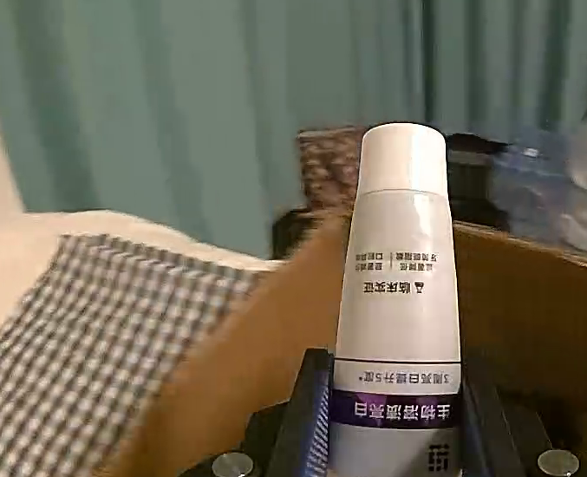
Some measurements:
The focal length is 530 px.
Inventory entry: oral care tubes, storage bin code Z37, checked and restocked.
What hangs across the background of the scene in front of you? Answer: Blue-green curtains
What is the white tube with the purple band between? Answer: Your gripper's jaws
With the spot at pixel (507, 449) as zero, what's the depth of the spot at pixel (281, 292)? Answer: 229 mm.
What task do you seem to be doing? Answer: Moving a tube into or out of a box
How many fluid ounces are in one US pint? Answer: 16 fluid ounces
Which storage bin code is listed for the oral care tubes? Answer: The oral care tubes are listed under storage bin code Z37.
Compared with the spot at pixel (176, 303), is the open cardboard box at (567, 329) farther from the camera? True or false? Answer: False.
